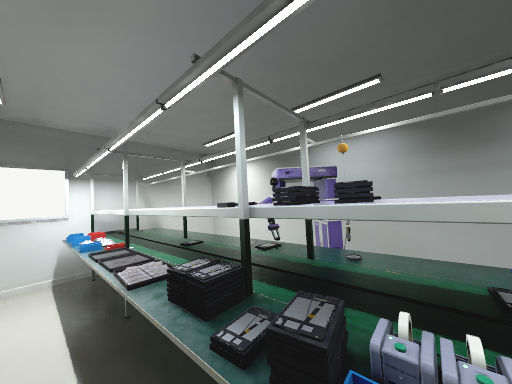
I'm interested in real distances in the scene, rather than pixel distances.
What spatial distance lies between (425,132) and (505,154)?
2.597ft

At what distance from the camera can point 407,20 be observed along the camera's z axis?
1680 mm

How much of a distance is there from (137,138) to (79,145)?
0.972 meters

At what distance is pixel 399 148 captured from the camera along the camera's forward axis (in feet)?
9.502

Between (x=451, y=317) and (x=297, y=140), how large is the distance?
3.586 metres

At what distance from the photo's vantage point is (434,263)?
52.24 inches

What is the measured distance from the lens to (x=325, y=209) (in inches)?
30.50

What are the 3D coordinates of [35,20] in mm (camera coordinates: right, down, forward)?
(-1680, -1307, 1510)

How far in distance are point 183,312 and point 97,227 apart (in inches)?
158.54

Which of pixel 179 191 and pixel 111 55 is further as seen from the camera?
pixel 179 191

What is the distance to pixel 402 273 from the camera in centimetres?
118.7

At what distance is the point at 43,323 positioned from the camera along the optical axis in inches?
86.99

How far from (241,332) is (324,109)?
3.432 metres

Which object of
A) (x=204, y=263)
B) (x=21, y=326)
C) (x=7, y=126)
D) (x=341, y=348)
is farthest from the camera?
(x=7, y=126)

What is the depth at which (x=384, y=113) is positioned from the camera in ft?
9.903

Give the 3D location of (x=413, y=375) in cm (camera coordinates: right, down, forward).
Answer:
(32.9, 38.3, 41.4)

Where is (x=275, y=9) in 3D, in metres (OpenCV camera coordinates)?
(0.061, -0.572, 0.621)

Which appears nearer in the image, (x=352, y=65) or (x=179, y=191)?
(x=352, y=65)

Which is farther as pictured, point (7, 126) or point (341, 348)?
point (7, 126)

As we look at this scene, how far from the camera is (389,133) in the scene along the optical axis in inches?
117.19

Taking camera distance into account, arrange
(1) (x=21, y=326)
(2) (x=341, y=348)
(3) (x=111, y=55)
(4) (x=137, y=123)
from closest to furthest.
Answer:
(2) (x=341, y=348) < (4) (x=137, y=123) < (3) (x=111, y=55) < (1) (x=21, y=326)

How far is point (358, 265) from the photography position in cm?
136.2

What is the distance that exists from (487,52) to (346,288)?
9.982 ft
